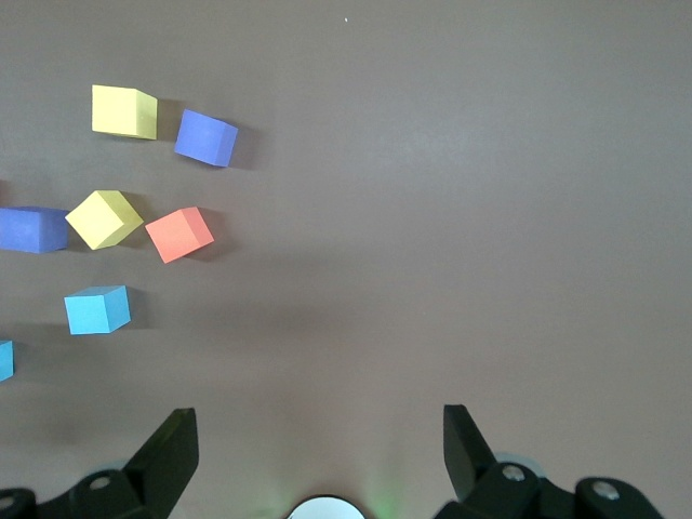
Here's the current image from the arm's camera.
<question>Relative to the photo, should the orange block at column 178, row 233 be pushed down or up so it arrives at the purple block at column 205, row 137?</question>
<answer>up</answer>
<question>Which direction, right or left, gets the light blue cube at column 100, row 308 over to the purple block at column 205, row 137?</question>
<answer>right</answer>
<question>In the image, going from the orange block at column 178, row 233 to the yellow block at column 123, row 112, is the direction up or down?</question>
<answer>up</answer>
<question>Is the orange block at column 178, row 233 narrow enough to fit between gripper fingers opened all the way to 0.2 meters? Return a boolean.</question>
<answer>true</answer>
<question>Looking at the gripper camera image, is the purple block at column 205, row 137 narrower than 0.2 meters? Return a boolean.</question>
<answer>true</answer>
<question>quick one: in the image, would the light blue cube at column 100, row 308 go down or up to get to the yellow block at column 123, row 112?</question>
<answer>up</answer>
